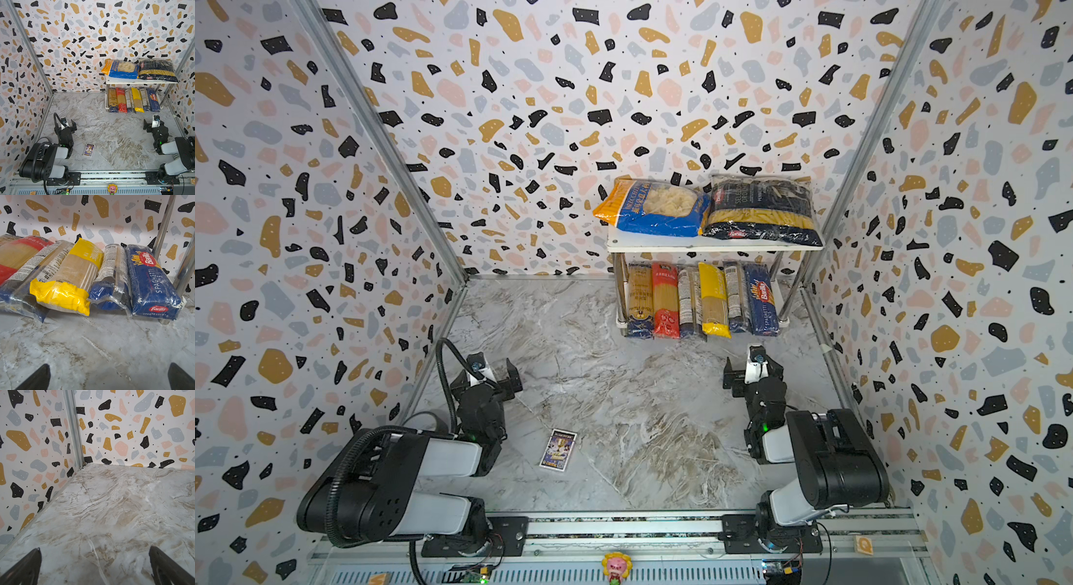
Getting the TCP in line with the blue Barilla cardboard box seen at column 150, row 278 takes 7.1 cm to the right and 2.9 cm up.
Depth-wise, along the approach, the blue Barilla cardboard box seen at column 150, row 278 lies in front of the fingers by 13.3 cm.
